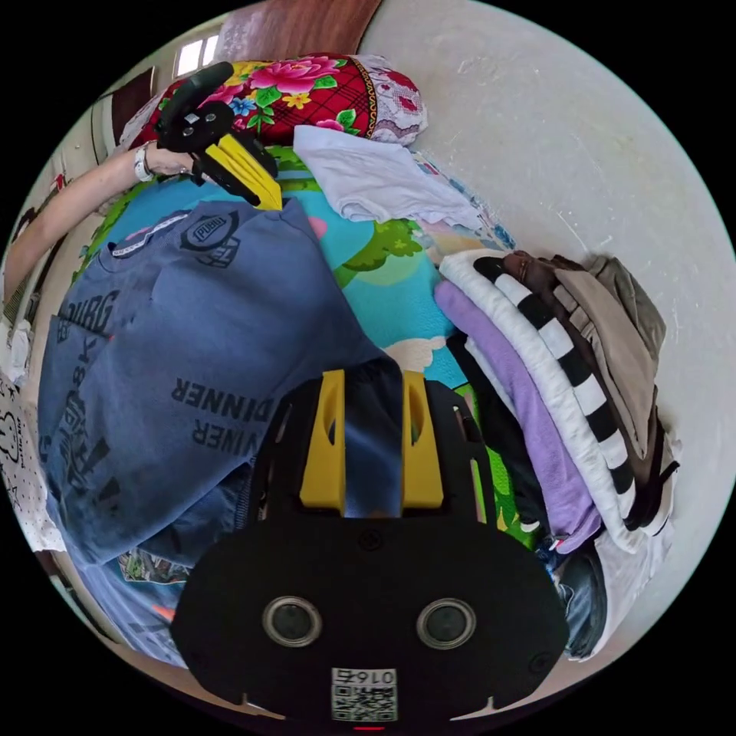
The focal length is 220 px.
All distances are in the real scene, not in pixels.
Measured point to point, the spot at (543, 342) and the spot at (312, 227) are 29 cm apart.
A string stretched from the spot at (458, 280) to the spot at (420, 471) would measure 20 cm.
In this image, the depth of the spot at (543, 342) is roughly 15 cm.
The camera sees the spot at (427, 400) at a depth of 9 cm.
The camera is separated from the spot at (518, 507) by 18 cm.
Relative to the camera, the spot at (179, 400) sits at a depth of 12 cm.
